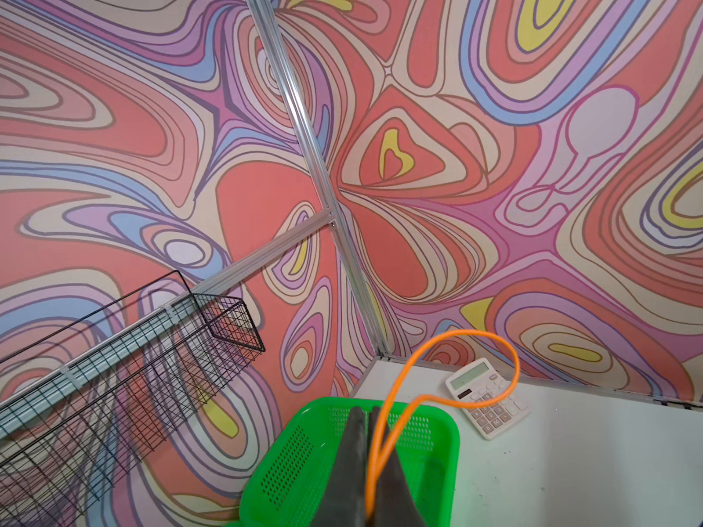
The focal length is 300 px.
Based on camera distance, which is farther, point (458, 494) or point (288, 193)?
point (288, 193)

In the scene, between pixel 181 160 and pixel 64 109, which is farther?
pixel 181 160

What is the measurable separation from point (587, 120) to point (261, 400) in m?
0.778

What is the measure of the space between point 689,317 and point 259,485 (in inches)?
32.61

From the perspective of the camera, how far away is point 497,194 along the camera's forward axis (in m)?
0.568

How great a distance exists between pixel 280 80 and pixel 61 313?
599mm

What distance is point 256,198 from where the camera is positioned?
26.30 inches

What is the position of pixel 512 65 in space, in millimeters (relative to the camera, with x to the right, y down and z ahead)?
(265, -304, 466)

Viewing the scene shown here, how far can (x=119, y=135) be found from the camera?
492 mm

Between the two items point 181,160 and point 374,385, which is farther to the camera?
point 374,385

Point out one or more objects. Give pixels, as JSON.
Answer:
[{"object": "orange cable", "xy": [468, 334]}]

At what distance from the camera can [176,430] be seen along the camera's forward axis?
1.741ft

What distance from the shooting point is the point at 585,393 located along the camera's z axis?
0.586 meters

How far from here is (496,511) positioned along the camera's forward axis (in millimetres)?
482

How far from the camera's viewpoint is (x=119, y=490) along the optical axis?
469mm

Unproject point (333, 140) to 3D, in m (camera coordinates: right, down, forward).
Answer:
(-0.043, -0.284, 0.726)

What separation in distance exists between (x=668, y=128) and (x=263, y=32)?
30.54 inches

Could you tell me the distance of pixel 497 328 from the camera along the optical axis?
27.86 inches
